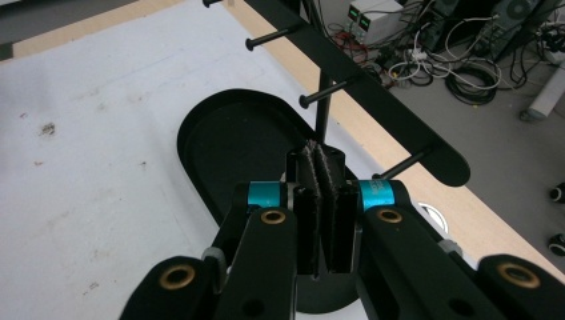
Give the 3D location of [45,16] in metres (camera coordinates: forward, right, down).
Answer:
(1.539, -1.262, -0.764)

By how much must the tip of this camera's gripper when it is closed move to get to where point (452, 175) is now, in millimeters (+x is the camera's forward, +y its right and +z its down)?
(50, 87, 2)

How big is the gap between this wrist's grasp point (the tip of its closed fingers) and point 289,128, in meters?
0.285

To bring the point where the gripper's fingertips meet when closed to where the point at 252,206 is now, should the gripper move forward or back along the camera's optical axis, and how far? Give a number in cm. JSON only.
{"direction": "back", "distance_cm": 2.6}

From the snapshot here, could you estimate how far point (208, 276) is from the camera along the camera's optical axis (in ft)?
0.182

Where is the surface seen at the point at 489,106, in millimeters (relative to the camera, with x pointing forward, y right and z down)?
(1364, 985, -254)

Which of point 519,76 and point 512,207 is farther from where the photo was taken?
point 519,76

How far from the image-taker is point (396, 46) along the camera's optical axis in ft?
4.733

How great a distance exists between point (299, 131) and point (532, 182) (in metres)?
1.272

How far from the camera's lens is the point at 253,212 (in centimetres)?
7.3

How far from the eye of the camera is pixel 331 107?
42.1 centimetres

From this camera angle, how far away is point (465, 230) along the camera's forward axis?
343 mm

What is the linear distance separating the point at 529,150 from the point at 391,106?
4.810 ft

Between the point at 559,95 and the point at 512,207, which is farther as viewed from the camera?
the point at 559,95

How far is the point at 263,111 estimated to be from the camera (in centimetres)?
40.8

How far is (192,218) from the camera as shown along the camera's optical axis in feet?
1.089

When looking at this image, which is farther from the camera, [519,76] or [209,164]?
[519,76]

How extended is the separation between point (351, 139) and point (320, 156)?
0.962 ft

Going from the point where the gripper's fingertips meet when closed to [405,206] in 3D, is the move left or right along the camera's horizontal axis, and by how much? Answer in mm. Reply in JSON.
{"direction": "right", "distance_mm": 26}

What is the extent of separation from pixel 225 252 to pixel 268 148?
0.307 meters

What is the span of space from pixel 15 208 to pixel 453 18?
5.357 feet

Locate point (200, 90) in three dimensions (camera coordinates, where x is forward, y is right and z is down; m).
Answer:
(0.429, -0.121, -0.103)

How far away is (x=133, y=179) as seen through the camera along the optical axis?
0.356 m

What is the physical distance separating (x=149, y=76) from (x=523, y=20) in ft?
5.019

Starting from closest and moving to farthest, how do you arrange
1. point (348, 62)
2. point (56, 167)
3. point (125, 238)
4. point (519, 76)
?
point (348, 62) < point (125, 238) < point (56, 167) < point (519, 76)

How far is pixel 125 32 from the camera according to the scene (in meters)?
0.500

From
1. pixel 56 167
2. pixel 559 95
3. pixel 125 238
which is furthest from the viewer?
pixel 559 95
